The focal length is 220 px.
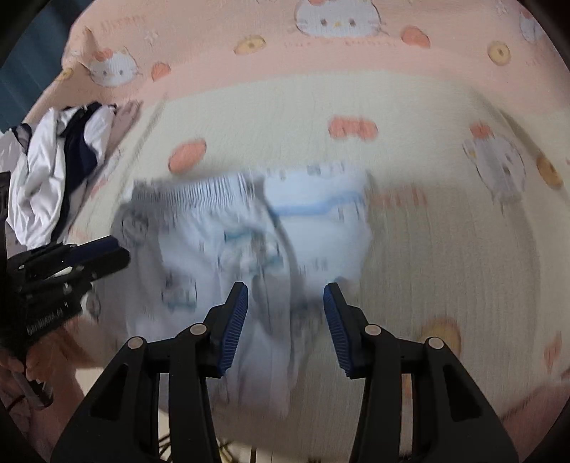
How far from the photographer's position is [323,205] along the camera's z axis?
15.2 cm

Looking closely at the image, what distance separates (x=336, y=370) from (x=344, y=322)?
0.07 meters

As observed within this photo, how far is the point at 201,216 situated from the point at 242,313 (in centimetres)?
9.7

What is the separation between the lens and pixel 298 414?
0.374 feet

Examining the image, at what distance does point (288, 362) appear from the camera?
12.7 centimetres

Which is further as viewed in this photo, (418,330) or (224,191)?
(224,191)

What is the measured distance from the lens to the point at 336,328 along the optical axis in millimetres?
88

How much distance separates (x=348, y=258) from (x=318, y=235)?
0.03 meters

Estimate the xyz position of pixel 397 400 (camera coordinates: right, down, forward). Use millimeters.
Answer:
(32, 47, 42)

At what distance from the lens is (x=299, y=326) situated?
13.2cm

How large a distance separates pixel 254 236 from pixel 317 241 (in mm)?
43

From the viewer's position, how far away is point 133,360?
0.178 feet

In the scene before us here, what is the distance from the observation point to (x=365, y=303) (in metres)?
0.13

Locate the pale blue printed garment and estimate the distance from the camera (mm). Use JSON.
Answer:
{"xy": [257, 250], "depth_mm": 146}

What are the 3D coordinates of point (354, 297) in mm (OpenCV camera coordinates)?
(46, 43, 134)

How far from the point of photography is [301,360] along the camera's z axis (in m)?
0.13
